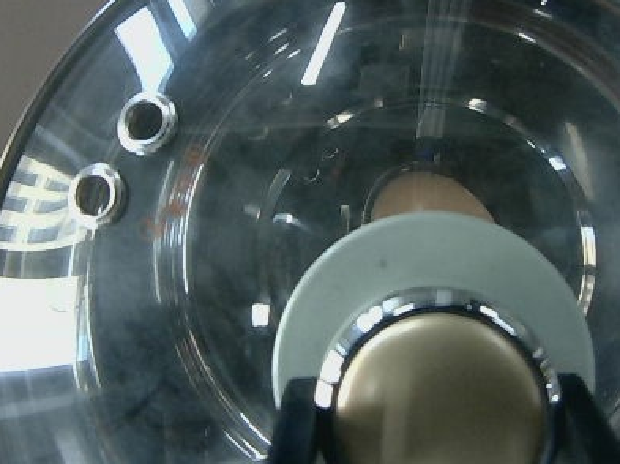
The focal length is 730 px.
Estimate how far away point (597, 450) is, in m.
0.124
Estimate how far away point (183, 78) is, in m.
0.221
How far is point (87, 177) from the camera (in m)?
0.209
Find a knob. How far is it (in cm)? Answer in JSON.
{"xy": [436, 409], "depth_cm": 13.7}
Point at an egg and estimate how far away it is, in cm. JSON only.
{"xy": [422, 198], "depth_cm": 27.8}
